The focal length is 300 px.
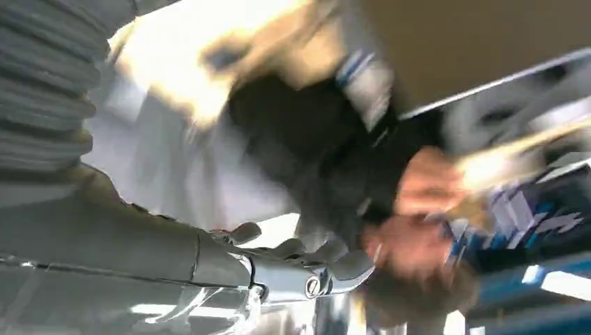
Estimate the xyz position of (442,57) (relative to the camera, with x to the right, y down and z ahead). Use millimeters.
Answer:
(116, -88, 236)

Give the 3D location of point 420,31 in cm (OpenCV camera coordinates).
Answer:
(10.7, -11.9, 25.7)

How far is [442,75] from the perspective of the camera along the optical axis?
0.229m

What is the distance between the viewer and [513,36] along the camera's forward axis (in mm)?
225

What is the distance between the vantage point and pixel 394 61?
0.819 ft

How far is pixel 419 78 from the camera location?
0.767 ft

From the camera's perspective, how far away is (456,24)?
9.75 inches

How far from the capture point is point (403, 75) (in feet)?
0.790

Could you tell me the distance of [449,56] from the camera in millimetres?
235

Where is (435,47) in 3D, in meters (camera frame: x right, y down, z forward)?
(0.114, -0.099, 0.243)

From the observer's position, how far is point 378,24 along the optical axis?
277mm

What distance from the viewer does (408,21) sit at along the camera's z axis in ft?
0.875
